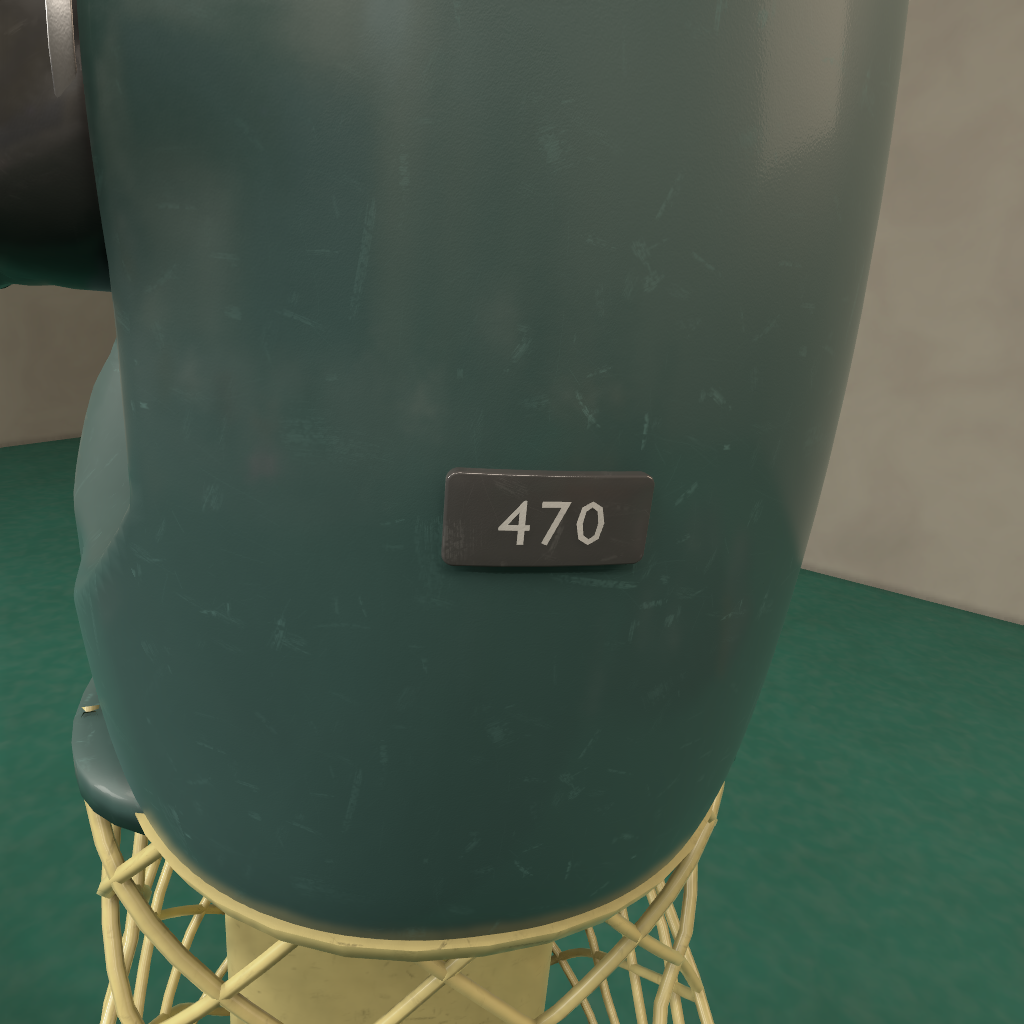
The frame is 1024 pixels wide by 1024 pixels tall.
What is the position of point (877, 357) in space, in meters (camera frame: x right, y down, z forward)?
(1.495, -0.632, 2.974)

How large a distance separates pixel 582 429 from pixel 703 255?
57 millimetres

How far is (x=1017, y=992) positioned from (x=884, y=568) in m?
2.046

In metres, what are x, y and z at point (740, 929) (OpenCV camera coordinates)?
(0.439, 0.801, 1.396)

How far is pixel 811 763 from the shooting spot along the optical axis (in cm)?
191.9

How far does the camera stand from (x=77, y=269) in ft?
0.809

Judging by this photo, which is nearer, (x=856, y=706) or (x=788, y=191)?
(x=788, y=191)

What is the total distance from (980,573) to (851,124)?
3289 mm

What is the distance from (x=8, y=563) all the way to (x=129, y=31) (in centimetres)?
307.8

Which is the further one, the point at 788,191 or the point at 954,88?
the point at 954,88

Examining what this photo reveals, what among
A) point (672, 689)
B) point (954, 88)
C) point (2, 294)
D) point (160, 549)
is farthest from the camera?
point (2, 294)

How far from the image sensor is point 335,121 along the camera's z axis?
174mm

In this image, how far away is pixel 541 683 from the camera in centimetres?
22.9

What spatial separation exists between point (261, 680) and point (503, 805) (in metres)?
0.091

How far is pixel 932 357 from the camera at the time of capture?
2873 millimetres

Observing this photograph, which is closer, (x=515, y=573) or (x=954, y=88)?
(x=515, y=573)

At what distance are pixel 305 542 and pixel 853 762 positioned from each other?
2.091 metres

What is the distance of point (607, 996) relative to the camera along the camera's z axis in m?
0.721

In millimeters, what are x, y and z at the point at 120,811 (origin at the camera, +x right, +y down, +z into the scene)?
(-181, 138, 335)

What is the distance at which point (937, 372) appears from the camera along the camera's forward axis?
2.875m

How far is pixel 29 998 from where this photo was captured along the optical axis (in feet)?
3.797

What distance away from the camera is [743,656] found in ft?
0.895

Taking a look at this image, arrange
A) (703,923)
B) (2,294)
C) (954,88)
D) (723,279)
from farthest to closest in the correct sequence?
1. (2,294)
2. (954,88)
3. (703,923)
4. (723,279)
